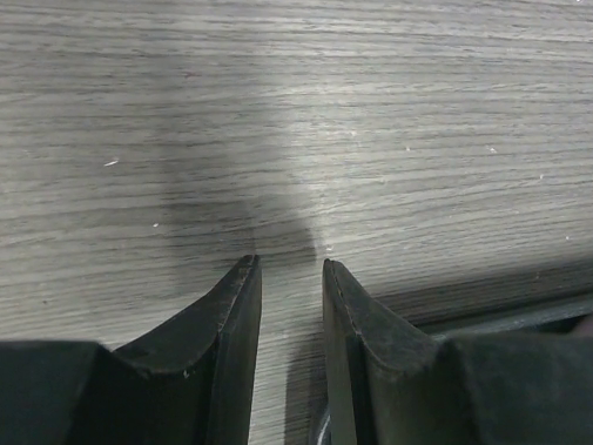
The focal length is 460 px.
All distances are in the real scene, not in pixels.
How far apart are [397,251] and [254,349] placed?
6.8 centimetres

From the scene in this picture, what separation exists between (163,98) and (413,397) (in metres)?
0.101

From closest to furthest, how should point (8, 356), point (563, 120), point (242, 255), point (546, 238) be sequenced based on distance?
point (8, 356)
point (242, 255)
point (563, 120)
point (546, 238)

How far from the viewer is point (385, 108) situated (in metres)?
0.143

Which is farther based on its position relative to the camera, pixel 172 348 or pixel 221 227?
pixel 221 227

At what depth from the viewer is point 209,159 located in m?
0.132

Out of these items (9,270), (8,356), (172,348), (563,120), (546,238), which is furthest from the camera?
(546,238)

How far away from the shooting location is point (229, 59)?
0.402 feet

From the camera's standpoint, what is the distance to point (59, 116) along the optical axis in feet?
0.376

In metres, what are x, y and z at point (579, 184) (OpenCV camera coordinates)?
(0.116, -0.015, 0.186)

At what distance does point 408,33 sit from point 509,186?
0.074 meters

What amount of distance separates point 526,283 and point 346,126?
0.117 metres

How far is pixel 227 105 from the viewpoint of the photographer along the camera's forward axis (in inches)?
5.01

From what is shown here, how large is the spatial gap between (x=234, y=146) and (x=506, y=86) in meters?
0.096

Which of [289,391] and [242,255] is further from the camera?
[289,391]

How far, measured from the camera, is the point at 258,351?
0.166 meters

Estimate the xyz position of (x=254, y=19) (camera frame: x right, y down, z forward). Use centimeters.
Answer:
(-1.1, -5.4, 12.0)

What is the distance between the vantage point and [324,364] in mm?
179

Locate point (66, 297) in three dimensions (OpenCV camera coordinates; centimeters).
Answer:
(-6.7, 2.2, 13.4)

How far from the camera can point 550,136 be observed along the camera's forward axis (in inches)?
6.72

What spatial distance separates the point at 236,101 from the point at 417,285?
0.328 feet

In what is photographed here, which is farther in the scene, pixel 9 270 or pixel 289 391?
pixel 289 391

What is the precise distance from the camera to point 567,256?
0.661ft
